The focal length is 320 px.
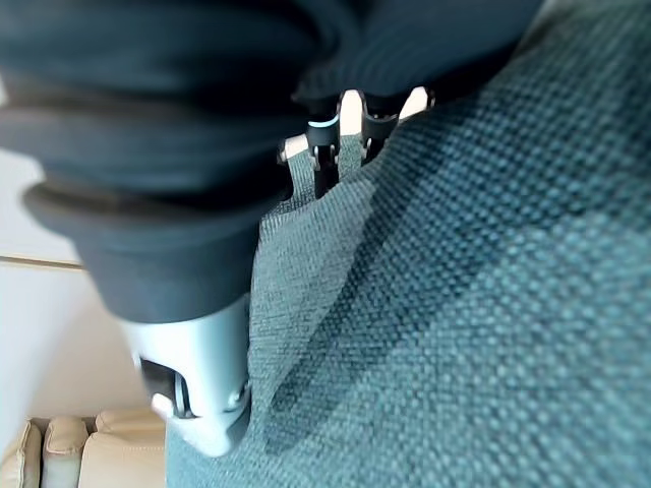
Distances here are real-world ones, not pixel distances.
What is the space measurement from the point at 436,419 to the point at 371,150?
0.372ft

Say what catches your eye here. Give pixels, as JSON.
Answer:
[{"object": "cloth", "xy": [489, 305]}]

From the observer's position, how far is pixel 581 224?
56 mm

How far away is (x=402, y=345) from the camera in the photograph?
8.1 centimetres

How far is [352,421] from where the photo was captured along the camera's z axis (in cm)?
8.5

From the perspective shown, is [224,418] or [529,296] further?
[224,418]

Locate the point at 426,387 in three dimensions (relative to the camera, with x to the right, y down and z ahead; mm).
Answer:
(26, 29, 74)

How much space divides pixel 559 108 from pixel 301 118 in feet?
0.16

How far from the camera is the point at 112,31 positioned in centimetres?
4.0

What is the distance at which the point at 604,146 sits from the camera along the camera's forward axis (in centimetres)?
5.5

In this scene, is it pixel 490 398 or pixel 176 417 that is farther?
pixel 176 417

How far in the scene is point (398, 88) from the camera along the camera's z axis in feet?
0.26

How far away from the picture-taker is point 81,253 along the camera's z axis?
64mm

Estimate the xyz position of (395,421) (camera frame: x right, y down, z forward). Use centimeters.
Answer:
(2.0, 3.8, 7.7)

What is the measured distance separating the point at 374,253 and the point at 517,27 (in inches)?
2.22

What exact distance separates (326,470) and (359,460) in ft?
0.04

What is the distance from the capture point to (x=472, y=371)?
2.63 inches
